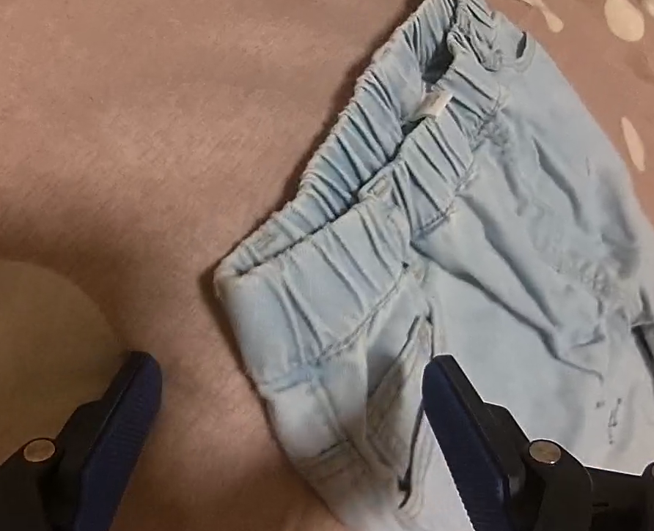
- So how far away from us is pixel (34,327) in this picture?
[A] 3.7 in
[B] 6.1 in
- A
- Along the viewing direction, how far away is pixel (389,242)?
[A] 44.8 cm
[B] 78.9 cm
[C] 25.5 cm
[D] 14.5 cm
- D
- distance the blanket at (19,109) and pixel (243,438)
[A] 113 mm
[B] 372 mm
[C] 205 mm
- A
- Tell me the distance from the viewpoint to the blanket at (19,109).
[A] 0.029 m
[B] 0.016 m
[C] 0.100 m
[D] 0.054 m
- C
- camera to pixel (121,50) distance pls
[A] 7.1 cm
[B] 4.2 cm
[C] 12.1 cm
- C
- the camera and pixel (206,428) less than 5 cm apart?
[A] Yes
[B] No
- B
